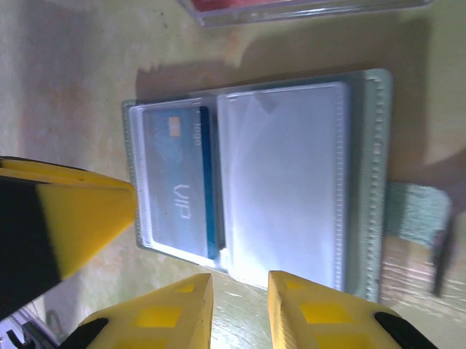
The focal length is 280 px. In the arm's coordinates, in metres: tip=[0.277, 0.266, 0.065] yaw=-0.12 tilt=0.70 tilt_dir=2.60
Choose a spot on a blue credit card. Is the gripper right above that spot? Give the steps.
Blue credit card: at (177, 134)
Going straight down, the gripper lands at: (299, 242)
Offset right in the image ≈ -0.073 m
Offset up in the image ≈ 0.048 m
Image right, in the arm's axes = (cos(yaw), sin(yaw)) = (cos(-0.12), sin(-0.12)) = (0.993, -0.120)
Image up, in the arm's axes = (-sin(yaw), cos(yaw)) = (0.120, 0.993)
Move = offset right · image right + offset up · image up = -0.073 · (0.993, -0.120) + 0.048 · (0.120, 0.993) = (-0.067, 0.056) m
New position = tip + move = (0.277, 0.266) + (-0.067, 0.056) = (0.210, 0.322) m
Distance to move = √((-0.067)² + 0.056²) = 0.087 m
Lined up (within 0.02 m)? 0.087 ≥ 0.02, so no
